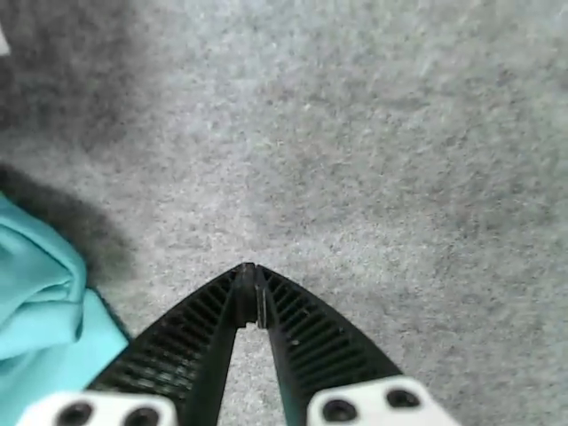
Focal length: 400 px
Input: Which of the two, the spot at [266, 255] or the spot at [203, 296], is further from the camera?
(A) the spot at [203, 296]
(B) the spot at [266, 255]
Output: B
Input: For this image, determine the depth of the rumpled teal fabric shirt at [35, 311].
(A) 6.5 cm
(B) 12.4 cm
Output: B
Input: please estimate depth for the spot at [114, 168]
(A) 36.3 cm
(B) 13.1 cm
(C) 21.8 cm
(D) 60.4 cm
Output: B
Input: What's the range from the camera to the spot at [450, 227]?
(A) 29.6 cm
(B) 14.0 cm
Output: B
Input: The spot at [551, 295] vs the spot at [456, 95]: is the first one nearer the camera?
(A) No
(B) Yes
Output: A
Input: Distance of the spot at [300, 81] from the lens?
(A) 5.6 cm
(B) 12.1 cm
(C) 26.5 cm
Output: B
